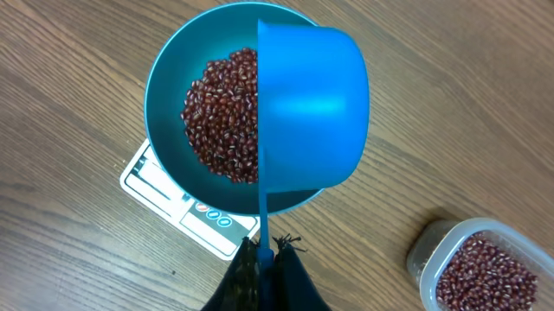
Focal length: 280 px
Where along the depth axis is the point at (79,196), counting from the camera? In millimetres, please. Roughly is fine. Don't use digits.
three hundred eleven millimetres
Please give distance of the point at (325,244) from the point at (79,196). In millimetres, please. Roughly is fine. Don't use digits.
two hundred eighty-six millimetres
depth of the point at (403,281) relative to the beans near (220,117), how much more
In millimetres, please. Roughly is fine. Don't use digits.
eighty millimetres
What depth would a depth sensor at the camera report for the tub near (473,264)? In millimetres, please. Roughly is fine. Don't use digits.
three hundred twenty millimetres
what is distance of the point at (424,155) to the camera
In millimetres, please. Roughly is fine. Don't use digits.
three hundred forty millimetres
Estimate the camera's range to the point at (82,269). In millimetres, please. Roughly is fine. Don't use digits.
three hundred fifteen millimetres
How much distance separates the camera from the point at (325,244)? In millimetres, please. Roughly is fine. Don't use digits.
three hundred thirty-five millimetres
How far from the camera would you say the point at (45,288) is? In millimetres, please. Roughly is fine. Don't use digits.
three hundred thirteen millimetres
